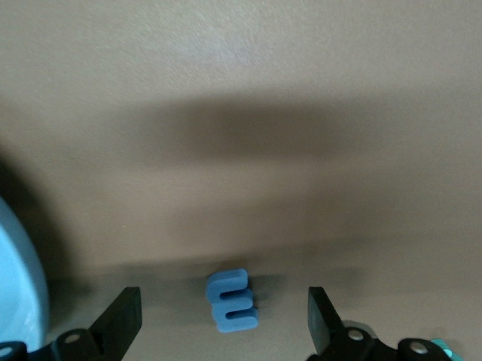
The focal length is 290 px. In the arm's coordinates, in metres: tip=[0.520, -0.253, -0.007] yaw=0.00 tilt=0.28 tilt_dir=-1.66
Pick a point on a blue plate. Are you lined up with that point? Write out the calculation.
Blue plate: pixel (24, 296)
Going straight down, the gripper lands at: (225, 293)
Gap right in the image ≈ -0.098 m
Gap up in the image ≈ 0.014 m
Image right, in the arm's axes = (cos(yaw), sin(yaw)) = (cos(0.00), sin(0.00)) = (1.000, 0.000)
Image up, in the arm's axes = (-sin(yaw), cos(yaw)) = (0.000, 1.000)
Move = gap right · image right + gap up · image up = -0.098 · (1.000, 0.000) + 0.014 · (0.000, 1.000) = (-0.098, 0.014) m
New position = tip + move = (0.520, -0.253) + (-0.098, 0.014) = (0.422, -0.239) m
Distance to move = √((-0.098)² + 0.014²) = 0.099 m
Lined up (within 0.02 m)? 0.099 ≥ 0.02, so no
